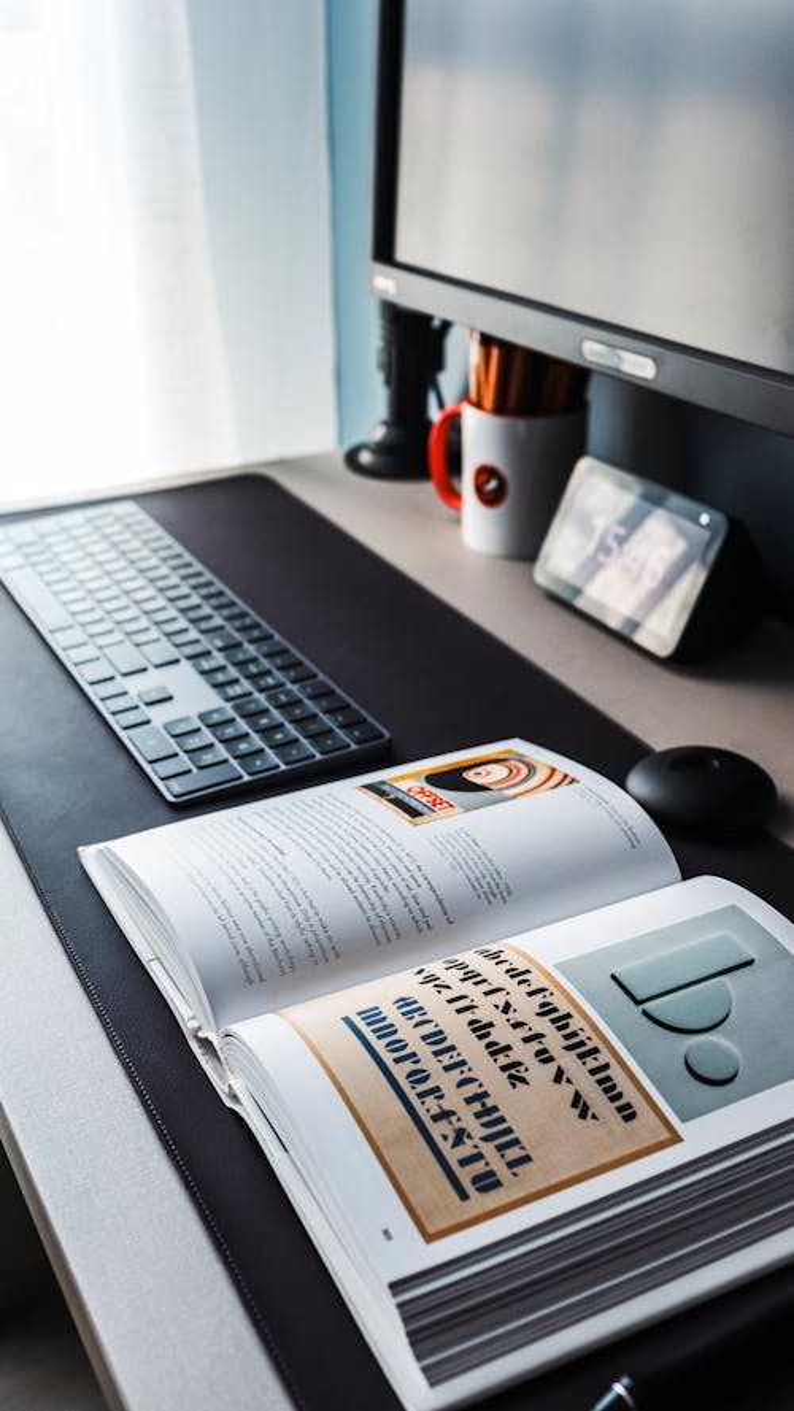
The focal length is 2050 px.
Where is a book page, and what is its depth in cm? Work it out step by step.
Location: (388, 868)
Endpoints: (102, 888), (650, 821)
Apparent size = √((650 - 102)² + (888 - 821)²) = 552 px
Actual size ≈ 25.8 cm
Depth = focal length × actual size / apparent size = 2050 × 25.8 / 552 = 95.8 cm
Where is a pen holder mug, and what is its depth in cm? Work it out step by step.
Location: (505, 473)
Endpoints: (483, 553), (521, 416)
Apparent size = √((521 - 483)² + (553 - 416)²) = 142 px
Actual size ≈ 9.1 cm
Depth = focal length × actual size / apparent size = 2050 × 9.1 / 142 = 131.4 cm
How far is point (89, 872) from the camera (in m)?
1.001
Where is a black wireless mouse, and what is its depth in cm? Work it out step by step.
Location: (702, 789)
Endpoints: (626, 776), (775, 802)
Apparent size = √((775 - 626)² + (802 - 776)²) = 151 px
Actual size ≈ 7.6 cm
Depth = focal length × actual size / apparent size = 2050 × 7.6 / 151 = 103.2 cm
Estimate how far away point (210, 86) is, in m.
1.616
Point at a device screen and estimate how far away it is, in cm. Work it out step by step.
Location: (629, 554)
Endpoints: (566, 492), (689, 611)
Apparent size = √((689 - 566)² + (611 - 492)²) = 171 px
Actual size ≈ 10.2 cm
Depth = focal length × actual size / apparent size = 2050 × 10.2 / 171 = 122.3 cm
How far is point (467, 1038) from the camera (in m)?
0.862
